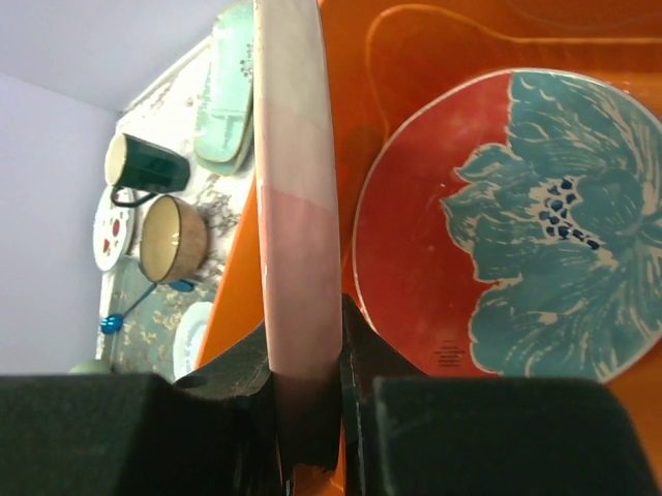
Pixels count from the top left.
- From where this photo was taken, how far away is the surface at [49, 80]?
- 0.862 metres
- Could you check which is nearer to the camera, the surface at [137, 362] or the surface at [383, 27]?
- the surface at [383, 27]
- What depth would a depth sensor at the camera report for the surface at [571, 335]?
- 0.230 metres
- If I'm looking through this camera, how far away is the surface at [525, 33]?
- 0.257 metres
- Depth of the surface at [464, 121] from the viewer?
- 0.289 metres
